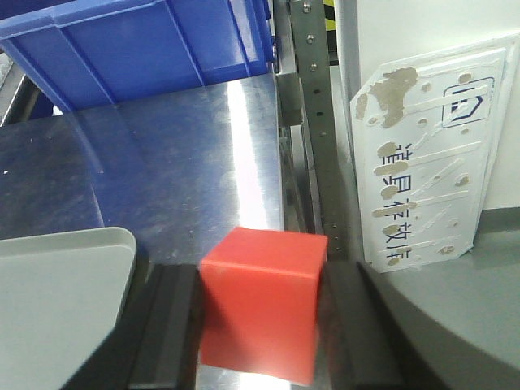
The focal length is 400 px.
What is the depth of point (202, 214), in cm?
37.0
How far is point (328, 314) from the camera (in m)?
0.101
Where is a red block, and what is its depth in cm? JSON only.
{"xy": [260, 305], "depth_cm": 10.8}
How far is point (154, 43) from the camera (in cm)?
48.4
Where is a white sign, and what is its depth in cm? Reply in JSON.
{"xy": [431, 155], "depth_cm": 83.5}
